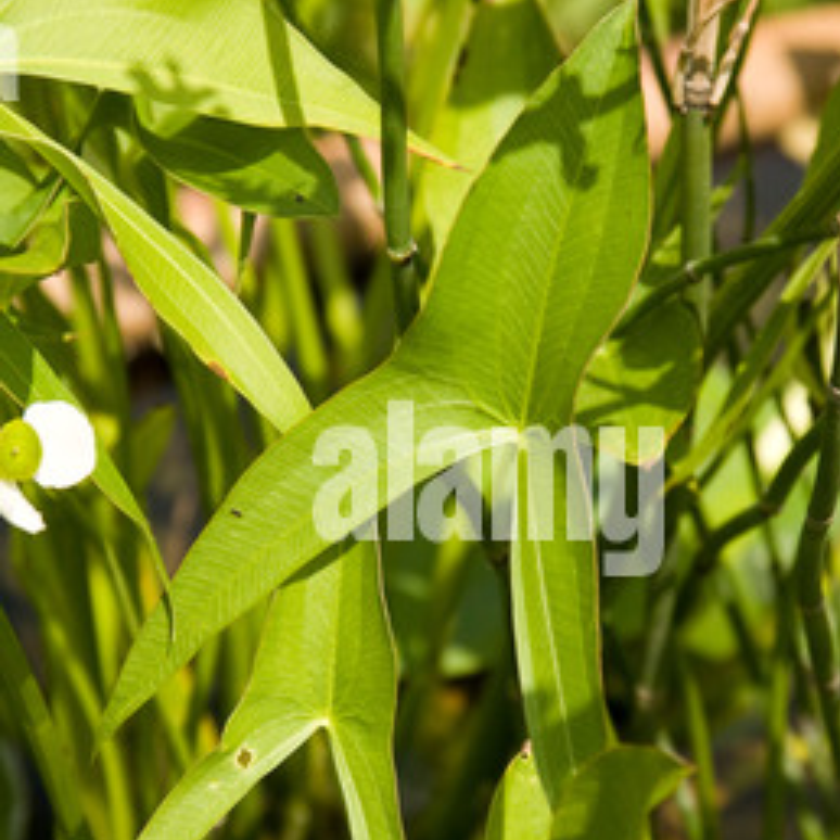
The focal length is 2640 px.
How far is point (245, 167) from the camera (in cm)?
49.9
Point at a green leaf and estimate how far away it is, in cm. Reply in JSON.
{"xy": [457, 350], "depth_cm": 47.2}
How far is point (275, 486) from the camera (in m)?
0.464
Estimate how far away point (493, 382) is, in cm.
47.6
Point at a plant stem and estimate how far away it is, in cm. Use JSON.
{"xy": [815, 548], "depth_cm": 52.5}
